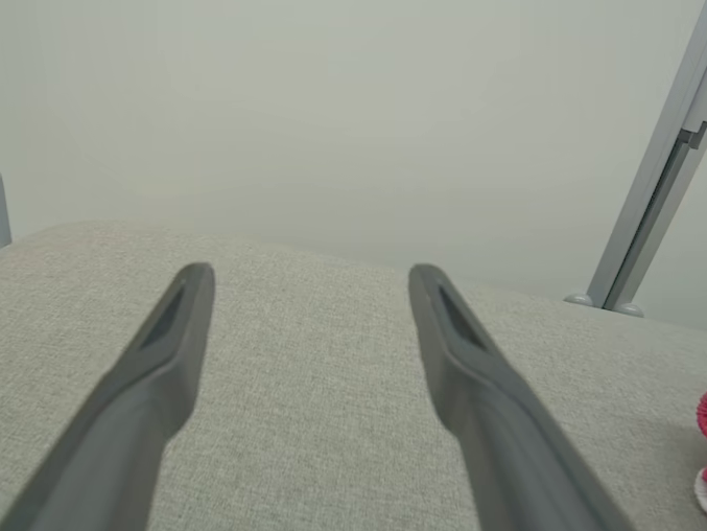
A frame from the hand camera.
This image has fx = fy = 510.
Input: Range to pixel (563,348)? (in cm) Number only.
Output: 38.3
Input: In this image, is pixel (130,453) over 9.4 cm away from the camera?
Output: no
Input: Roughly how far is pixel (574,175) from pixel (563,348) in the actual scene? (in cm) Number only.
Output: 38.0
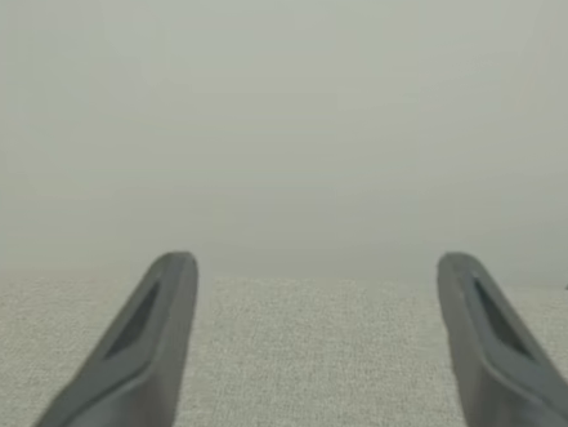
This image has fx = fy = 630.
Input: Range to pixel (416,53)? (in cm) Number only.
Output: 69.1
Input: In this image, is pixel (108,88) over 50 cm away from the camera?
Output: yes
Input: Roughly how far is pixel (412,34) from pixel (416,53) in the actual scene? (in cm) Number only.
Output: 2.1
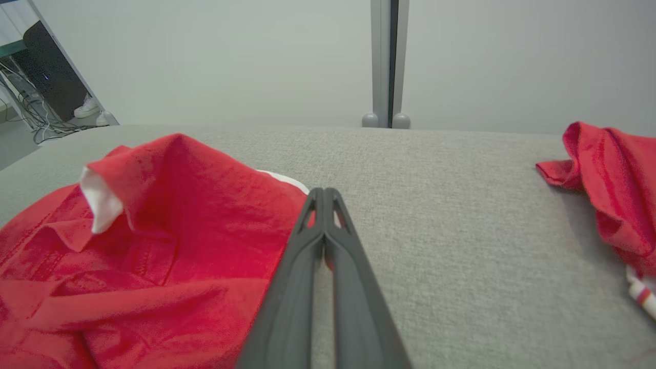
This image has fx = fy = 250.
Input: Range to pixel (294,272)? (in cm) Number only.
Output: 6.7
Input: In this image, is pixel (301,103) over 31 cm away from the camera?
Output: yes
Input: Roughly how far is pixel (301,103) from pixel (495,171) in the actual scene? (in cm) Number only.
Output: 49.8
